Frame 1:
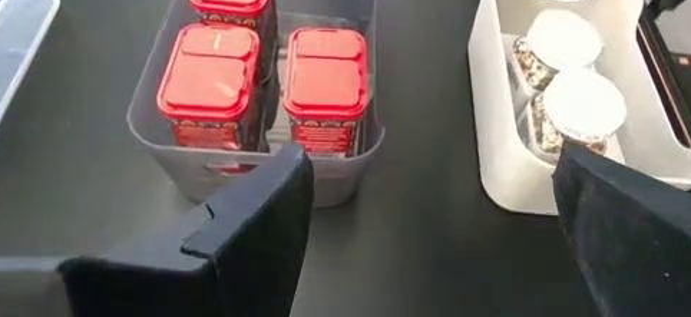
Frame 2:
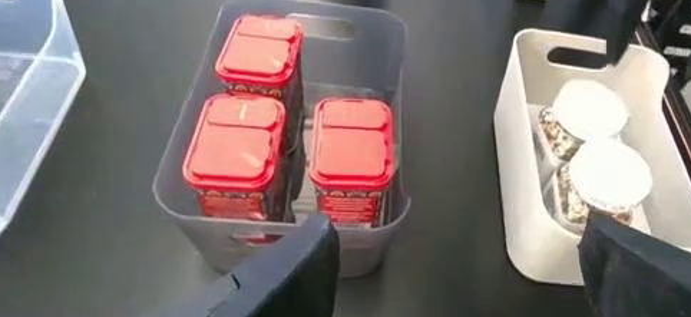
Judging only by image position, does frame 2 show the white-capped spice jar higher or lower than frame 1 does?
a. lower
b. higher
a
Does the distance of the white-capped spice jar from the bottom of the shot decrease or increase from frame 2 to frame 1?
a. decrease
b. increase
b
